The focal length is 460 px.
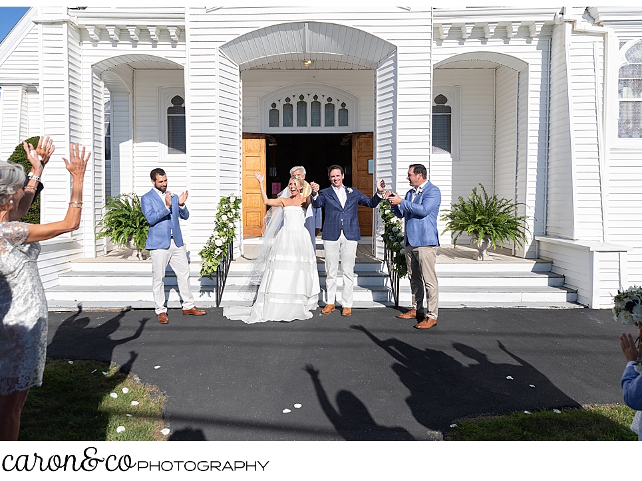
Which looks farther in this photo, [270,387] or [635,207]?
[635,207]

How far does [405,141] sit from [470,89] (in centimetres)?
326

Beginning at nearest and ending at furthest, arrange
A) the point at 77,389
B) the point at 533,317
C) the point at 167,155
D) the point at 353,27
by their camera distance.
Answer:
the point at 77,389 → the point at 533,317 → the point at 353,27 → the point at 167,155

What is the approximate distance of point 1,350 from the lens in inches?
102

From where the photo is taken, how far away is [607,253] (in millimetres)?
6753

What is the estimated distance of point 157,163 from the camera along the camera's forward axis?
10281 millimetres

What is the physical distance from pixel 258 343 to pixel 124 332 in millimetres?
1762

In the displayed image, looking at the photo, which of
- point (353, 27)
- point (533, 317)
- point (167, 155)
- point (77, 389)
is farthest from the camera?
point (167, 155)

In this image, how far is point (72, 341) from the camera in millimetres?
5323

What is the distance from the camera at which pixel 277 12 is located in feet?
25.3

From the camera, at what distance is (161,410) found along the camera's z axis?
363 cm

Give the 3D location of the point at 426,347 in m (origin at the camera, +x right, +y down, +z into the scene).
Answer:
(1.16, 1.19, 5.06)

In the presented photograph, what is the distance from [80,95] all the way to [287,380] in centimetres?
710

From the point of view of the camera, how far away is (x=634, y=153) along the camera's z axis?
7.86 meters

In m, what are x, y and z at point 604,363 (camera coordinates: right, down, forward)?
(2.91, 1.26, 4.69)

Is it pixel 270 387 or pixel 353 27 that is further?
pixel 353 27

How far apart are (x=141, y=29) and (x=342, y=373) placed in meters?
7.41

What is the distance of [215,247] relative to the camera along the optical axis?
673 centimetres

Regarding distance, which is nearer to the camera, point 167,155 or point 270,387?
point 270,387

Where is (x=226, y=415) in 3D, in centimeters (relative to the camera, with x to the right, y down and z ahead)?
(-73, 136, 355)

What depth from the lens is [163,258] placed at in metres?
5.84

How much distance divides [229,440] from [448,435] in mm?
1558

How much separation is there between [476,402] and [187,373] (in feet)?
8.66
